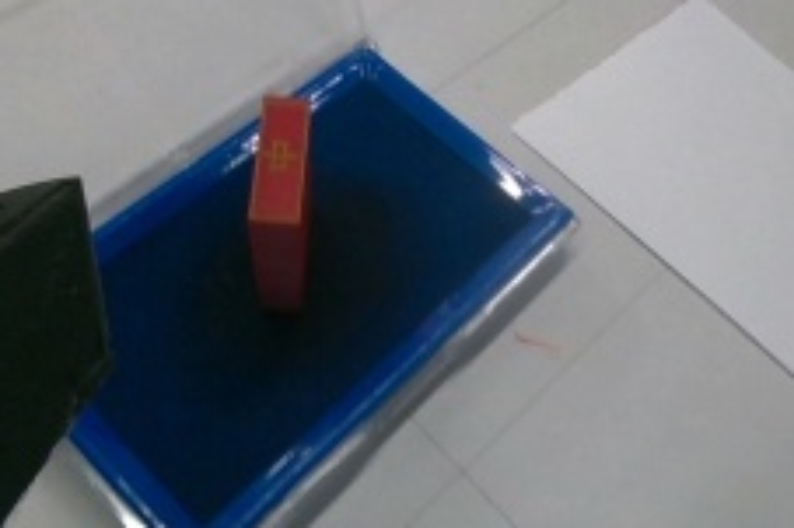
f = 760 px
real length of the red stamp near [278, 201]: 2.0 inches
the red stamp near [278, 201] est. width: 0.5 inches
